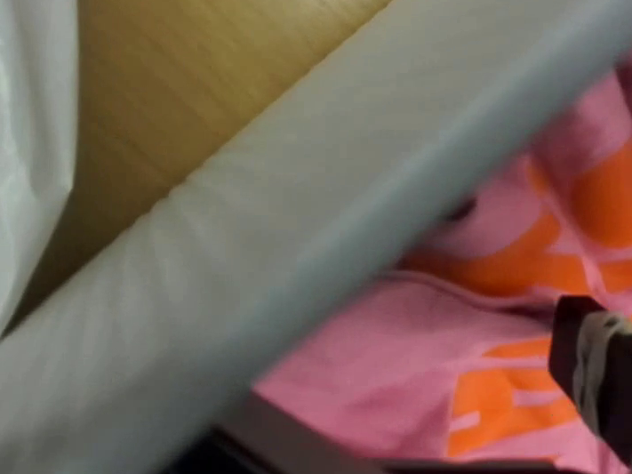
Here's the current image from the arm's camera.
Tell me how far it is between the spot at pixel (548, 87) and the spot at pixel (396, 357). Measure in inches.
=> 4.6
Find the distance between the spot at pixel (396, 357) and the camera. Measure in inches.
=> 7.1
Is the spot at pixel (459, 336) in excess of 11 in from the lens?
=> no
Which sits closer to the camera, the spot at pixel (68, 29) or the spot at pixel (447, 258), in this frame?
=> spot at pixel (68, 29)
the depth at the spot at pixel (548, 87) in inches?
=> 2.9
Along the viewing direction, how far away is the spot at pixel (351, 243) in inches?
=> 2.8
